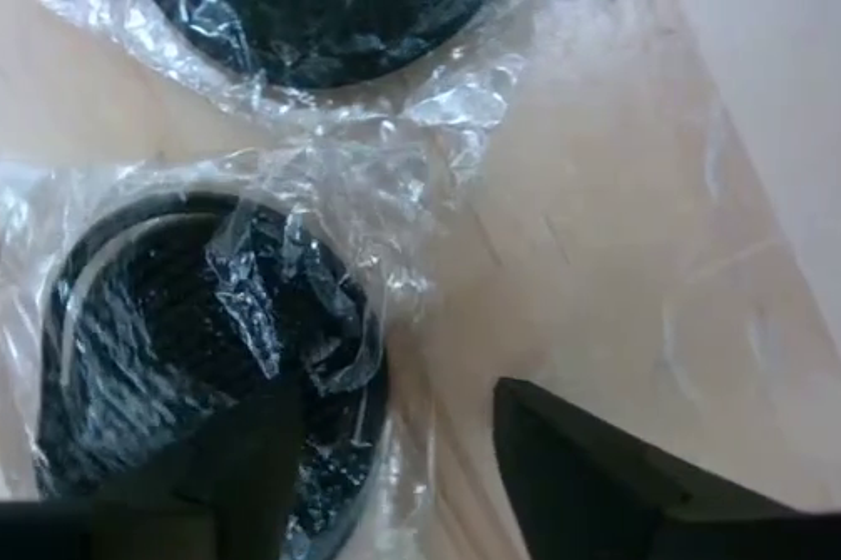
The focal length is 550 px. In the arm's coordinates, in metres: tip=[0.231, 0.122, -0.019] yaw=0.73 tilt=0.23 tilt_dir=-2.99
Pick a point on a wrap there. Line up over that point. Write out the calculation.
Wrap there: at (338, 358)
Where the gripper would land: (399, 394)
Gap right in the picture ≈ -0.009 m
Gap up in the picture ≈ 0.011 m
Picture right, in the arm's axes = (cos(yaw), sin(yaw)) = (cos(0.73), sin(0.73)) = (0.745, 0.667)
Picture up, in the arm's axes = (-sin(yaw), cos(yaw)) = (-0.667, 0.745)
Move = gap right * picture right + gap up * picture up = -0.009 * (0.745, 0.667) + 0.011 * (-0.667, 0.745) = (-0.014, 0.002) m
Goal = tip + move = (0.231, 0.122) + (-0.014, 0.002) = (0.217, 0.124) m
Distance to move = sqrt((-0.014)^2 + 0.002^2) = 0.014 m
Already lined up (within 0.02 m)? 0.014 < 0.02, so yes
